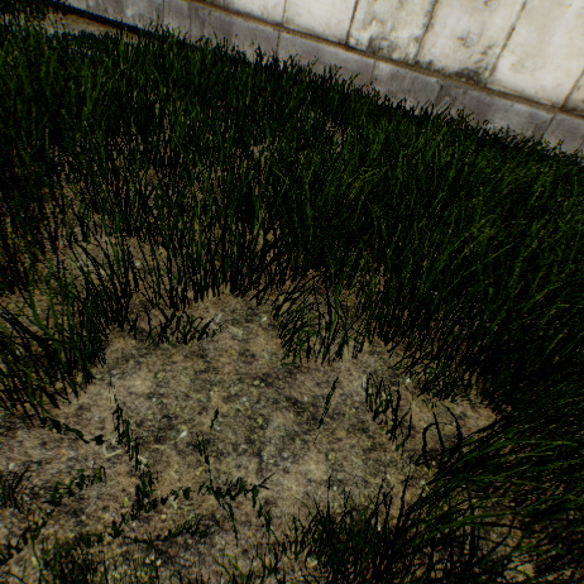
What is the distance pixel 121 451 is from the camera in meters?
1.77

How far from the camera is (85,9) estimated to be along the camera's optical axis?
872 cm

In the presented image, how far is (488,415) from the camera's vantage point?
2.46 m

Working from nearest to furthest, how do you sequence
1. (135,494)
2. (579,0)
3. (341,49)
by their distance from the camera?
1. (135,494)
2. (579,0)
3. (341,49)

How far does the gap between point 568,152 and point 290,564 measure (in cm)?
798

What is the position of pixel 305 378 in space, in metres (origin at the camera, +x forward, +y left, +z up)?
(2.36, -0.07, -0.52)

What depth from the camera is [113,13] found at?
28.1 feet

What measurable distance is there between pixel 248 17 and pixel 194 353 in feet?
25.1

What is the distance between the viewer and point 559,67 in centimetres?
667

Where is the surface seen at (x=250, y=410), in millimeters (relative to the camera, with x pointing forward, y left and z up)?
(2100, 222, -638)

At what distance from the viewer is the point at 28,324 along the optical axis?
2.22 m

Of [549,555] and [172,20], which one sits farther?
[172,20]

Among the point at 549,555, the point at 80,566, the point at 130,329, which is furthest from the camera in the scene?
the point at 130,329

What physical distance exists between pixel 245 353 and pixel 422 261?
1.50 m

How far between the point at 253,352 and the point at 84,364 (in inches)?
37.0

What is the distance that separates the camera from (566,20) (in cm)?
639

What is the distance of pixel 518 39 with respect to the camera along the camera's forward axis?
21.9ft

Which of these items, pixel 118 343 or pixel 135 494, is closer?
pixel 135 494

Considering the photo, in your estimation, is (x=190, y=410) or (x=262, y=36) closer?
(x=190, y=410)

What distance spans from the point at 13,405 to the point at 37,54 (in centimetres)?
459

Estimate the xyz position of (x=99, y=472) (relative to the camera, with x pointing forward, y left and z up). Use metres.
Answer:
(1.57, 0.79, -0.74)

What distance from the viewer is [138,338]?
2.32 m

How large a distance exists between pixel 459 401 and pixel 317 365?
90 cm
